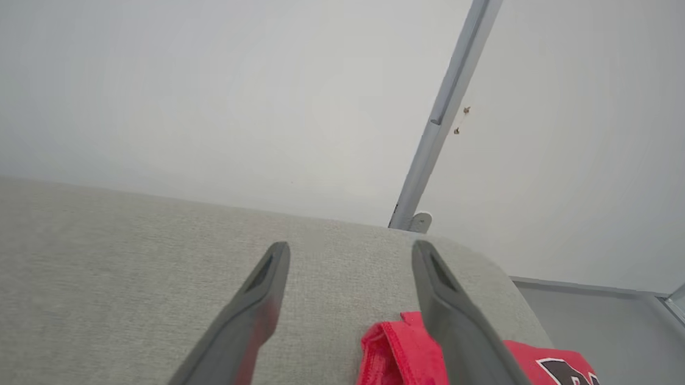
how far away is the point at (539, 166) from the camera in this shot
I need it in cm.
The camera is 59.5 centimeters from the point at (539, 166).
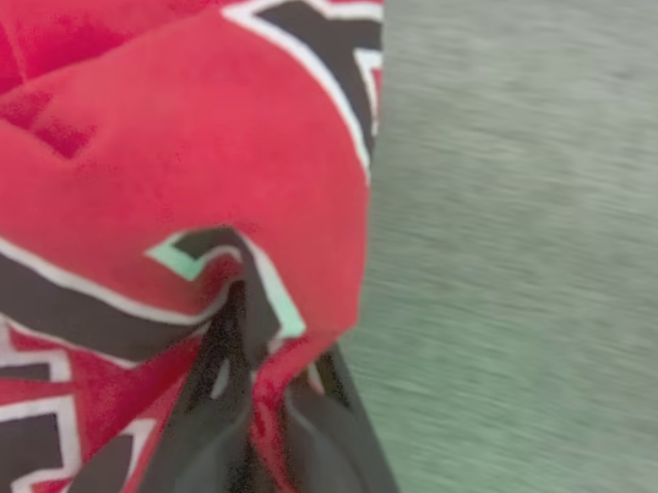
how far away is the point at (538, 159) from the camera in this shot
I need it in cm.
The camera is 12.6 centimeters from the point at (538, 159).
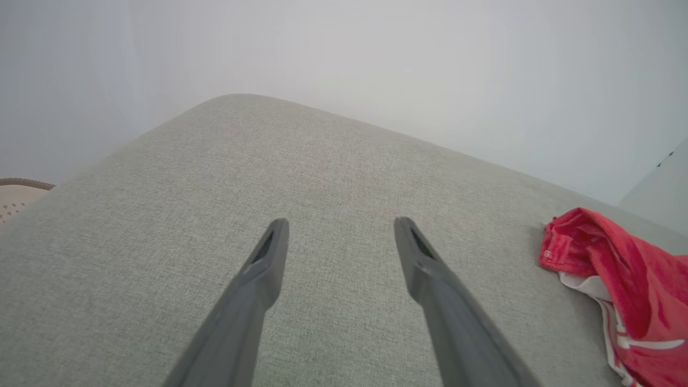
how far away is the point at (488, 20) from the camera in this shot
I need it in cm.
The camera is 51.4 centimeters from the point at (488, 20).
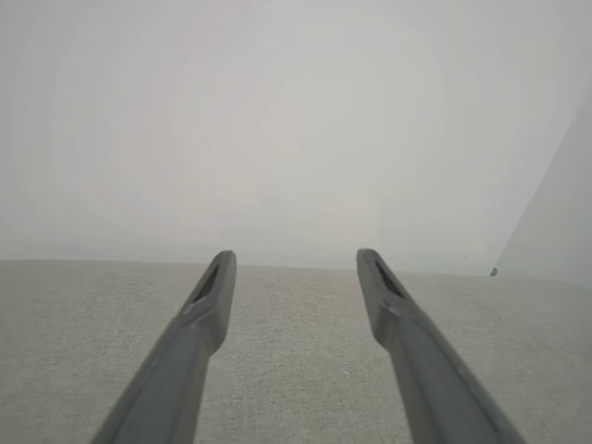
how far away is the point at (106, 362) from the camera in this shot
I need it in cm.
The camera is 24.5 centimeters from the point at (106, 362).
